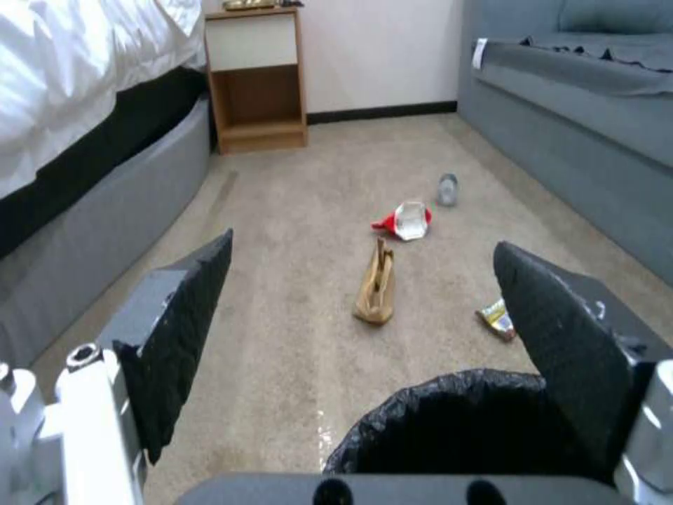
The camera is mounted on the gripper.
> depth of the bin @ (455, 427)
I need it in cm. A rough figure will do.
Roughly 22 cm.
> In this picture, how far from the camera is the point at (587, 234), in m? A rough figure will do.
Roughly 0.90 m.
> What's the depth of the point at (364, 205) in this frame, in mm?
Roughly 1094 mm.
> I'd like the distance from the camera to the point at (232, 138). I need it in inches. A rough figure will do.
Roughly 61 in.
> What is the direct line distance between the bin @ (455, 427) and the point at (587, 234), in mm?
Roughly 906 mm.
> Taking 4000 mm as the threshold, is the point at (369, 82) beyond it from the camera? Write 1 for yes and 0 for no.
0
